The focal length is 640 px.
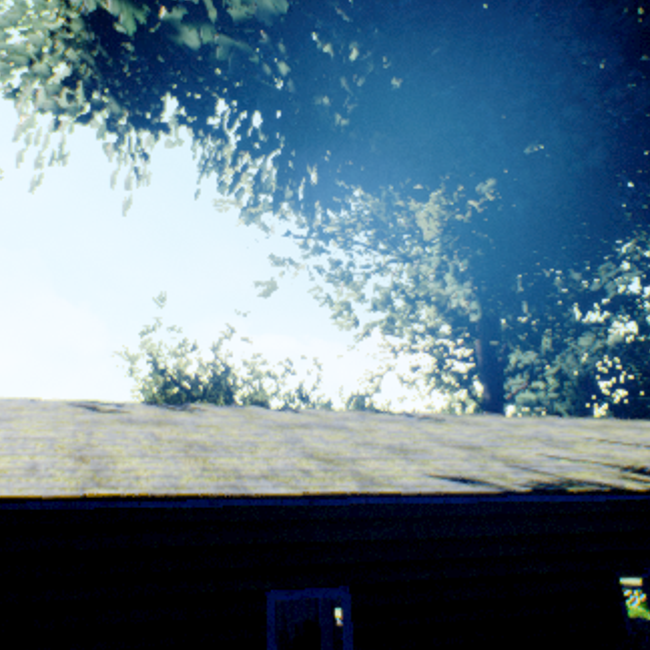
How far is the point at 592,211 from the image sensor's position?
42.7ft

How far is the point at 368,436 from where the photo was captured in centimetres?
1105

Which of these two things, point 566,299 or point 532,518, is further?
point 566,299

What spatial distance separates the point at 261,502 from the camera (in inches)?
269

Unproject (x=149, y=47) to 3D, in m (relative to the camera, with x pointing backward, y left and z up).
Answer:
(-8.72, 2.55, 4.04)

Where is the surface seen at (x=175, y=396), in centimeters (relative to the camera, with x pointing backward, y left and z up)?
(-5388, 1247, -562)

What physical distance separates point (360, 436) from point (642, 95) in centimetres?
661

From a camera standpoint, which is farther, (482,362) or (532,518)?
(482,362)

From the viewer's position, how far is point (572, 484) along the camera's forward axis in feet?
28.0

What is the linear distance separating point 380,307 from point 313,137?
93.4 ft

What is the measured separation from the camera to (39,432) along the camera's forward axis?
891 cm

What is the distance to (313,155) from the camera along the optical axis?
10.8 metres

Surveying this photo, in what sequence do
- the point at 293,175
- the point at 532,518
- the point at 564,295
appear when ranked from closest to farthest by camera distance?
the point at 532,518 → the point at 293,175 → the point at 564,295

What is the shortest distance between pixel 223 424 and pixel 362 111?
18.4 feet

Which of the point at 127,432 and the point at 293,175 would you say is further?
the point at 293,175

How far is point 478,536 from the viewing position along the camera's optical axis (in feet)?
29.7

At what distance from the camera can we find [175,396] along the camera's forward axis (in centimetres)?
5388

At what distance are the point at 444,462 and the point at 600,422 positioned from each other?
28.6 feet

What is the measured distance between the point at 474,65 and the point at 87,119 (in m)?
6.34

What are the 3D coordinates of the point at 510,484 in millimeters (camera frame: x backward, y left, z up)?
(-8211, -2203, -1848)

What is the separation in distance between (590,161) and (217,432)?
653cm

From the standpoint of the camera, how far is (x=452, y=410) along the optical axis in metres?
70.8

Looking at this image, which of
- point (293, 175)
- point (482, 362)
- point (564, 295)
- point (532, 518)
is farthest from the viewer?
point (564, 295)
